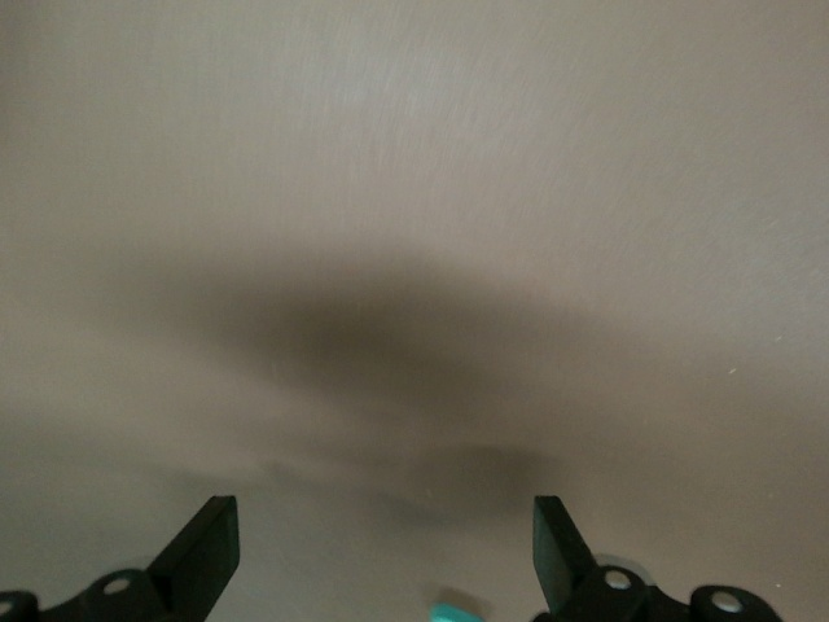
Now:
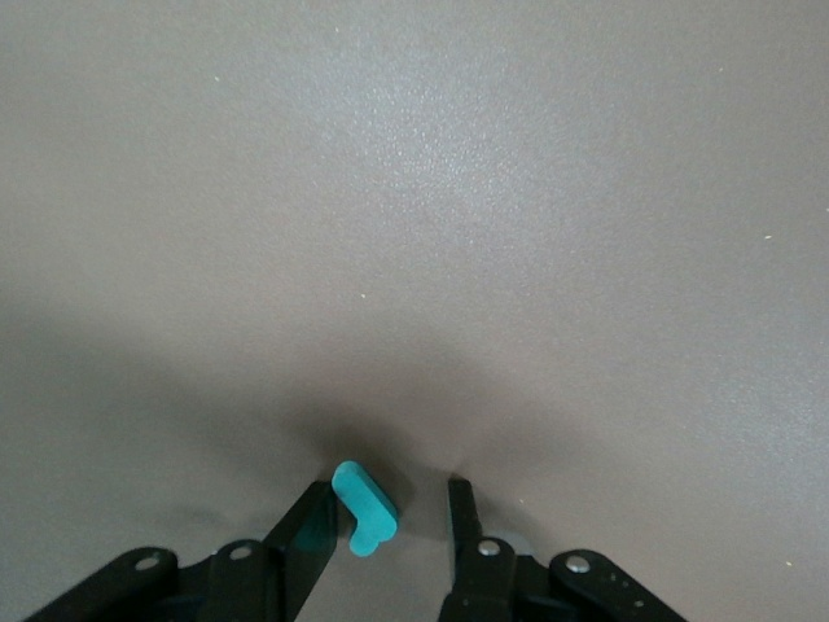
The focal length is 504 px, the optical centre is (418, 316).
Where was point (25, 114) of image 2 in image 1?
[135, 429]
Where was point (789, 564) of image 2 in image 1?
[774, 585]
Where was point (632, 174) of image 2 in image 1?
[614, 353]
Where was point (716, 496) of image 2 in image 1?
[713, 555]
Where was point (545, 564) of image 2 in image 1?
on the gripper
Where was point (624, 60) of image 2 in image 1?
[594, 268]
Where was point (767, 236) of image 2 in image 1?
[727, 370]
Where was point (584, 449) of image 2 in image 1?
[610, 548]
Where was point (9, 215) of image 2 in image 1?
[147, 500]
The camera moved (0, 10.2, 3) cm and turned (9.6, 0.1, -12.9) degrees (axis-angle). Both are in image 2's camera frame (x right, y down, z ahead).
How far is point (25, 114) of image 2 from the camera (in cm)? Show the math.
In image 1: (135, 429)
Lens distortion: small
With the camera's turn undone = (135, 429) rotated by (-9.6, -0.1, 12.9) degrees = (93, 450)
Parallax in y = 450 - 114 = 336 px
Pixels from centre = 450 - 316 = 134 px
Depth = (focal length * move down - pixels from centre * move ahead) / parallax = (504 * 10.2 - 134 * 3) / 336 = (5140.8 - 402) / 336 = 4738.8 / 336 = 14.1 cm
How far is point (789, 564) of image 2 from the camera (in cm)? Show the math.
In image 1: (774, 585)
Lens distortion: small
With the camera's turn undone = (774, 585) rotated by (-9.6, -0.1, 12.9) degrees = (731, 791)
Parallax in y = 791 - 564 = 227 px
Pixels from centre = 791 - 316 = 475 px
Depth = (focal length * move down - pixels from centre * move ahead) / parallax = (504 * 10.2 - 475 * 3) / 227 = (5140.8 - 1425) / 227 = 3715.8 / 227 = 16.4 cm
